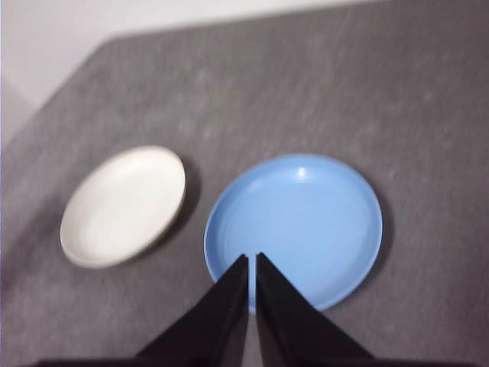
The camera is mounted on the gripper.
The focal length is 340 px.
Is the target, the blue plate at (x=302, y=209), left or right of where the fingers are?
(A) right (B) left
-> A
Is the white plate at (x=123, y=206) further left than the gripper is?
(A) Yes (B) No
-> A
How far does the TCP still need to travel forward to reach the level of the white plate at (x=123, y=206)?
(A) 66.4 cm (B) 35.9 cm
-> B
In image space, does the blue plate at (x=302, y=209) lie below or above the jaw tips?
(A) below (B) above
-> B
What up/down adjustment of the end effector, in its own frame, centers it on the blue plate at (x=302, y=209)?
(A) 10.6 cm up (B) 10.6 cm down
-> B
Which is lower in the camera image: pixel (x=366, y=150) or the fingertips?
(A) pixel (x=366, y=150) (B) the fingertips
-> B
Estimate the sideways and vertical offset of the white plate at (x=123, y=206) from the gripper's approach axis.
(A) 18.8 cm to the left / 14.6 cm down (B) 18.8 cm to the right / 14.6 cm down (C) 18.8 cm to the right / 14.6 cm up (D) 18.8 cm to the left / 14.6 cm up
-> A
